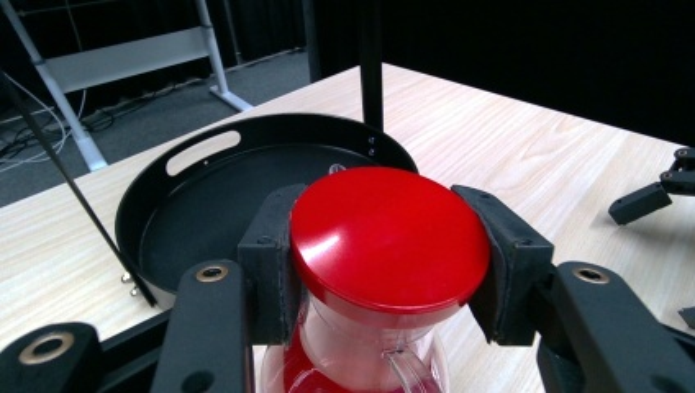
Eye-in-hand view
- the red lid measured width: 4.4 cm
